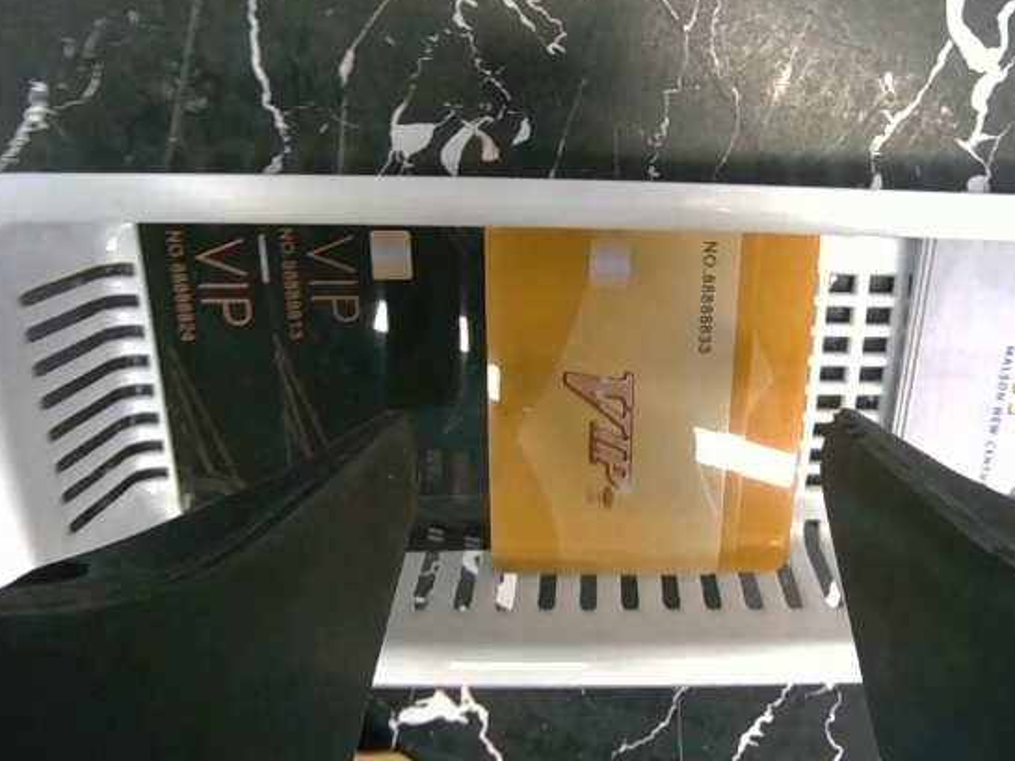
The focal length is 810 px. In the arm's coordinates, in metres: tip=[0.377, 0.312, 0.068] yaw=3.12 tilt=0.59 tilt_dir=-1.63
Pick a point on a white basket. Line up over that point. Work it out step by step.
White basket: pixel (26, 347)
Going straight down, the gripper lands at: (614, 370)
Error right in the picture: about -0.117 m
Error up in the picture: about 0.012 m
Picture right, in the arm's axes = (cos(yaw), sin(yaw)) = (cos(3.12), sin(3.12)) = (-1.000, 0.022)
Picture up, in the arm's axes = (-sin(yaw), cos(yaw)) = (-0.022, -1.000)
Move = error right * picture right + error up * picture up = -0.117 * (-1.000, 0.022) + 0.012 * (-0.022, -1.000) = (0.117, -0.015) m
New position = tip + move = (0.377, 0.312) + (0.117, -0.015) = (0.494, 0.297) m
Distance to move = sqrt(0.117^2 + (-0.015)^2) = 0.118 m
Lined up before moving (within 0.02 m)? 0.118 >= 0.02, so no
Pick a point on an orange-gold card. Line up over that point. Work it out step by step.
Orange-gold card: pixel (651, 322)
Going straight down, the gripper lands at: (614, 370)
Error right in the picture: about 0.008 m
Error up in the picture: about 0.011 m
Picture right, in the arm's axes = (cos(yaw), sin(yaw)) = (cos(3.12), sin(3.12)) = (-1.000, 0.022)
Picture up, in the arm's axes = (-sin(yaw), cos(yaw)) = (-0.022, -1.000)
Move = error right * picture right + error up * picture up = 0.008 * (-1.000, 0.022) + 0.011 * (-0.022, -1.000) = (-0.008, -0.011) m
New position = tip + move = (0.377, 0.312) + (-0.008, -0.011) = (0.369, 0.301) m
Distance to move = sqrt((-0.008)^2 + (-0.011)^2) = 0.014 m
Lined up before moving (within 0.02 m)? 0.014 < 0.02, so yes
